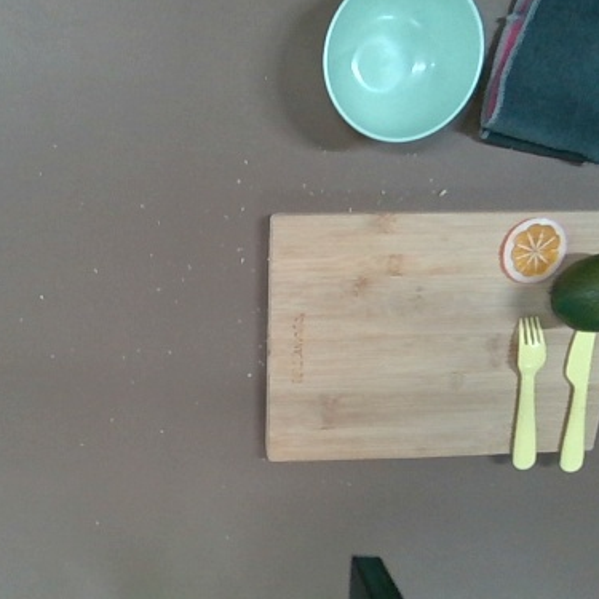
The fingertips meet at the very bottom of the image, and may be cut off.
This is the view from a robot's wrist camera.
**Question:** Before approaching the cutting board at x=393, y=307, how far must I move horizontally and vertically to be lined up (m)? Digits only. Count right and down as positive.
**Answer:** +0.175, -0.049

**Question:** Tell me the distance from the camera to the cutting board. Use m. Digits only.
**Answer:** 0.556

